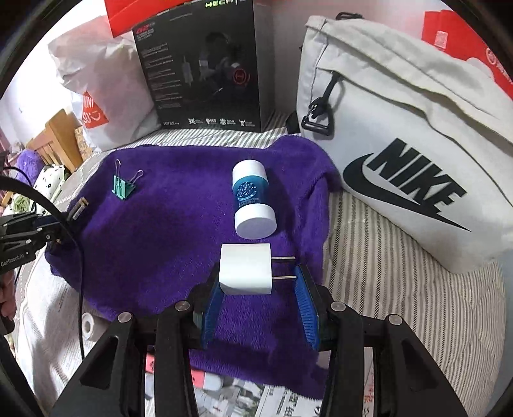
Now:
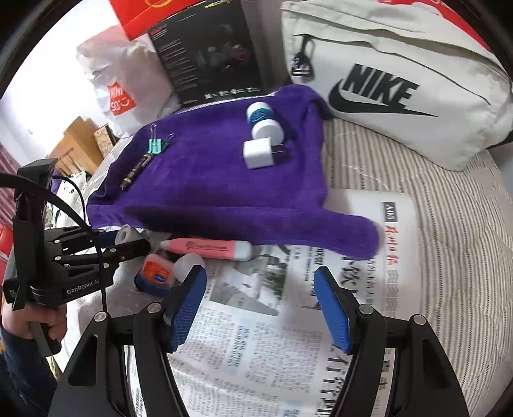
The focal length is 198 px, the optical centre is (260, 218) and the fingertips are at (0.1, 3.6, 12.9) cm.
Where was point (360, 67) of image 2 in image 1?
[403, 146]
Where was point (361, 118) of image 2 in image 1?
[379, 206]
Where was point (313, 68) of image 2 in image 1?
[334, 123]
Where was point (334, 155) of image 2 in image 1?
[336, 258]
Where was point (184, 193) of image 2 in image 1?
[146, 279]
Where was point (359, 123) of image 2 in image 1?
[373, 208]
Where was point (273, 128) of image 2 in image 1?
[264, 222]
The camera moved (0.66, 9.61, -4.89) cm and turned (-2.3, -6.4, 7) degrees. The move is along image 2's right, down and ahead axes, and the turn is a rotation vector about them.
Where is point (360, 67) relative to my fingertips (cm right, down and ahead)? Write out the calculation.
In image 1: (403, 146)
Lens distortion: too large to triangulate
Depth by eye ≈ 15.9 cm
Right of the camera ≈ 11.7 cm
Down from the camera ≈ -17.8 cm
Offset = (right, down, depth) − fingertips = (11.7, -17.8, 15.9) − (0.1, 3.6, 12.9) = (11.6, -21.4, 3.0) cm
If I closed now, would that point be between the fingertips? no
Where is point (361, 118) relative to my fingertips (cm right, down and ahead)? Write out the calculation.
In image 1: (379, 206)
Lens distortion: too large to triangulate
Depth by eye ≈ 21.2 cm
Right of the camera ≈ 13.2 cm
Down from the camera ≈ -13.2 cm
Offset = (right, down, depth) − fingertips = (13.2, -13.2, 21.2) − (0.1, 3.6, 12.9) = (13.1, -16.8, 8.3) cm
If I closed now, would that point be between the fingertips? no
